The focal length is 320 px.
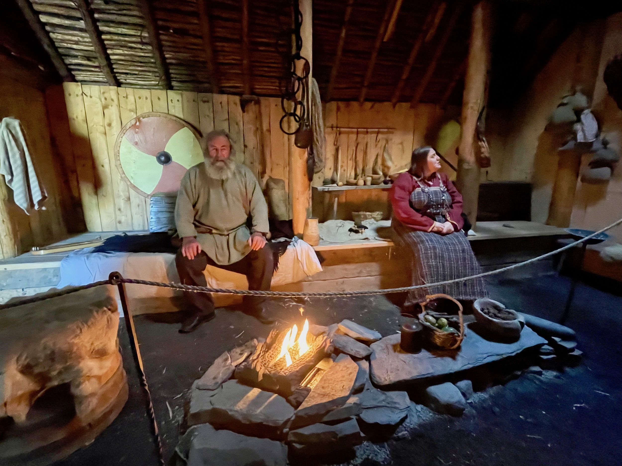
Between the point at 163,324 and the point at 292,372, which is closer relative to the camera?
the point at 292,372

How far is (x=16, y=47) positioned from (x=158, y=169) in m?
1.49

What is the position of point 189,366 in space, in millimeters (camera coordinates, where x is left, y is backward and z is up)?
(797, -2119, -883)

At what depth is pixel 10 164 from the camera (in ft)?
8.80

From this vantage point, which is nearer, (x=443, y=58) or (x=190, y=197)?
(x=190, y=197)

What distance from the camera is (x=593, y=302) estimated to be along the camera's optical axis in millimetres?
3076

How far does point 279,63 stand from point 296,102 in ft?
3.37

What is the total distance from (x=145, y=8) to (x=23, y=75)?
4.27 ft

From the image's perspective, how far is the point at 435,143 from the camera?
14.9 ft

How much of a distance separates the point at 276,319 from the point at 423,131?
3.35 m

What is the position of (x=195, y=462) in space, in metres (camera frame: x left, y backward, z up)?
(0.51, -1.41, -1.01)

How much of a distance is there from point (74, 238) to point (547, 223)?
5.67 meters

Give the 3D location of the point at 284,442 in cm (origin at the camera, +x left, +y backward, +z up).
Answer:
(13, -155, -101)

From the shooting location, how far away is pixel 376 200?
4.47 m

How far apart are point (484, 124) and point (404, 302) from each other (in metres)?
2.10

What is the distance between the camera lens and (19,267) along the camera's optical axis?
264 cm

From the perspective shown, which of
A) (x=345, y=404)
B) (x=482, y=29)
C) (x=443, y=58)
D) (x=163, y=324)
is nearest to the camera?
(x=345, y=404)

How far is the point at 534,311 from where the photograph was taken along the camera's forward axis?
2879 millimetres

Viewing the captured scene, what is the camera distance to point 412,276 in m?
2.82

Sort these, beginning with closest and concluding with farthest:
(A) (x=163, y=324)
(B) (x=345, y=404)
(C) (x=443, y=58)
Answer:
(B) (x=345, y=404)
(A) (x=163, y=324)
(C) (x=443, y=58)

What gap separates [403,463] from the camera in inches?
59.2

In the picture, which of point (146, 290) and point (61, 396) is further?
point (146, 290)

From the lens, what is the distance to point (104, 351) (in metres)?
1.69
